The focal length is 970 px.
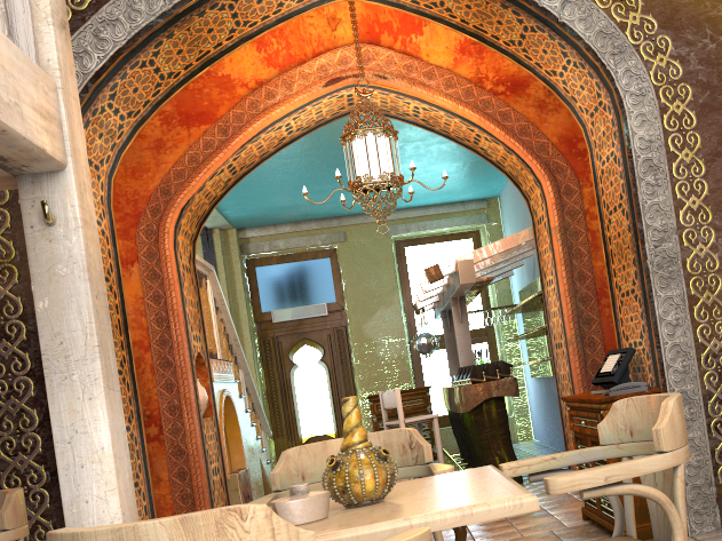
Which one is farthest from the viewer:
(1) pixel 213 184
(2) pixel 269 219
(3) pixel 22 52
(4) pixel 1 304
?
(2) pixel 269 219

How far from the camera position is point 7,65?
4003 mm

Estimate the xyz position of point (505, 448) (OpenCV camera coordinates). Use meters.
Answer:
(1.66, 2.05, 11.14)

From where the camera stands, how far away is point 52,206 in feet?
14.9

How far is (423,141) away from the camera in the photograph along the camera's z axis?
13001 mm

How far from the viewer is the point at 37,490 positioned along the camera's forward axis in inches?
256

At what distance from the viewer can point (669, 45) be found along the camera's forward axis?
6747 millimetres

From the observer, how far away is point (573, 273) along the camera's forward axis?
9764 mm

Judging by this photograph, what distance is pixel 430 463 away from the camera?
13.5ft

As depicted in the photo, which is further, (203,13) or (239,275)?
(239,275)

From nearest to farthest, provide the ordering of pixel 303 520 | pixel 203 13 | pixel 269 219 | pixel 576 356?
pixel 303 520, pixel 203 13, pixel 576 356, pixel 269 219

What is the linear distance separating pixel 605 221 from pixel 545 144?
257 cm

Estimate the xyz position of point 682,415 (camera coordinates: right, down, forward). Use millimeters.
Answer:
(1028, 466, 3002)

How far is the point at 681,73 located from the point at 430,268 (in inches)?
188

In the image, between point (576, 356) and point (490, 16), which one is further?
point (576, 356)

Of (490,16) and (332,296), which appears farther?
(332,296)

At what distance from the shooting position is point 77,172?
4600 millimetres

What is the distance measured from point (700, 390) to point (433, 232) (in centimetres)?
1157

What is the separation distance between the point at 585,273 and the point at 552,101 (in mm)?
1814

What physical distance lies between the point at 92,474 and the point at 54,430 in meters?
0.23

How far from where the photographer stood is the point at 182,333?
32.0 feet

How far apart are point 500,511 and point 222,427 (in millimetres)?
8637

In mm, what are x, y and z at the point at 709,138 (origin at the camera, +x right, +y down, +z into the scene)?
(2426, -961, 6668)
